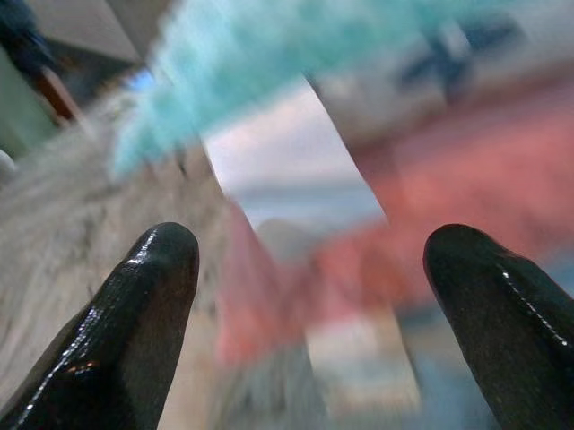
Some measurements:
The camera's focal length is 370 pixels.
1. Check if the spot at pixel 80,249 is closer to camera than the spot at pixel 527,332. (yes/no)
No
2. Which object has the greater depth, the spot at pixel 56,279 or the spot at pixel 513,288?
The spot at pixel 56,279
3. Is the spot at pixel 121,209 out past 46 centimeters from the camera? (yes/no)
Yes
